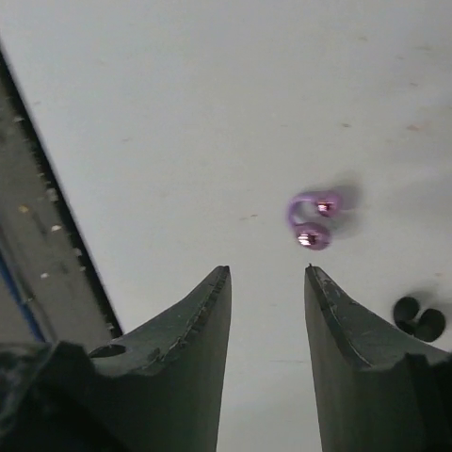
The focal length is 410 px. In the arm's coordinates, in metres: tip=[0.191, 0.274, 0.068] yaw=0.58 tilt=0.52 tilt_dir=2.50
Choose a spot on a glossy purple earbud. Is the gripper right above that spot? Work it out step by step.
Glossy purple earbud: pixel (314, 235)
Spot straight below the gripper: (291, 216)
Error right in the picture: about 0.012 m
Error up in the picture: about -0.007 m
Picture right, in the arm's axes = (cos(yaw), sin(yaw)) = (cos(0.58), sin(0.58)) = (0.836, 0.548)
Picture up, in the arm's axes = (-sin(yaw), cos(yaw)) = (-0.548, 0.836)
Move = error right * picture right + error up * picture up = 0.012 * (0.836, 0.548) + (-0.007) * (-0.548, 0.836) = (0.014, 0.001) m
Target = tip + move = (0.191, 0.274) + (0.014, 0.001) = (0.205, 0.275) m
Length of the move = sqrt(0.014^2 + 0.001^2) = 0.014 m
Lined up (within 0.02 m)? 0.014 < 0.02, so yes
